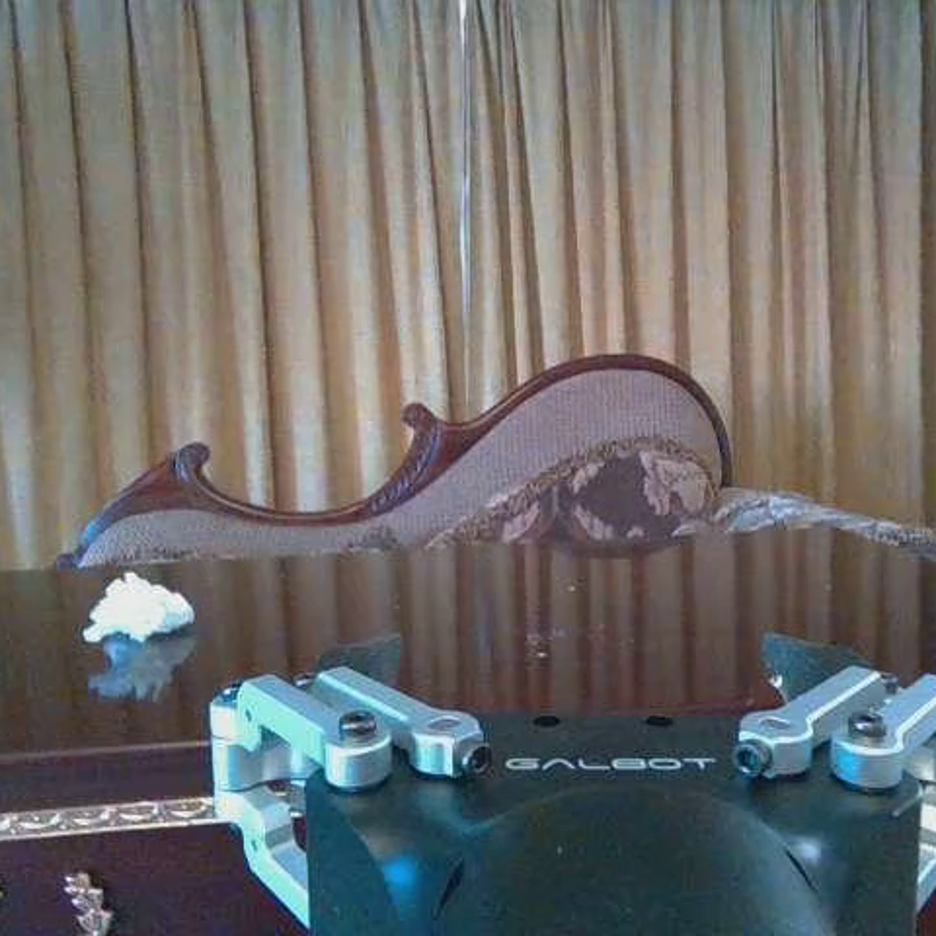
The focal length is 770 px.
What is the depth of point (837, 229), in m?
2.58
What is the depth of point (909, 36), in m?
2.56
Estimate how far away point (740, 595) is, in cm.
55.8
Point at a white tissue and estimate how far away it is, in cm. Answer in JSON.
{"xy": [137, 609], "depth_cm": 49.4}
